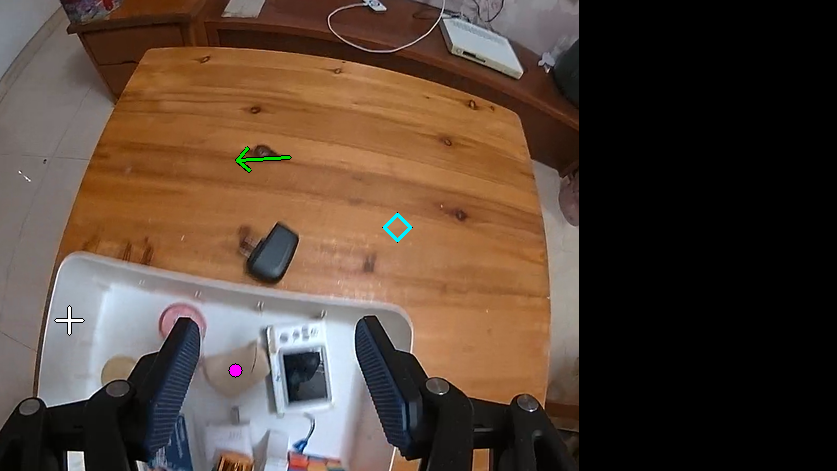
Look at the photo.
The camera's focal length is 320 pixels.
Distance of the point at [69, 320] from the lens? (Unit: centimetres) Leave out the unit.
24.8
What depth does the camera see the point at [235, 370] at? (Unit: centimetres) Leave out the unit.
27.4
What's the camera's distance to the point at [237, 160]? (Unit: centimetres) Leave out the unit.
37.3
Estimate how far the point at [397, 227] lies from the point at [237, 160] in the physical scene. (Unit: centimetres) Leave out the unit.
20.1
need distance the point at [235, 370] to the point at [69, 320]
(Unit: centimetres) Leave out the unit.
16.7
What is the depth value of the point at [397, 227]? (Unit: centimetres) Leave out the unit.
35.6
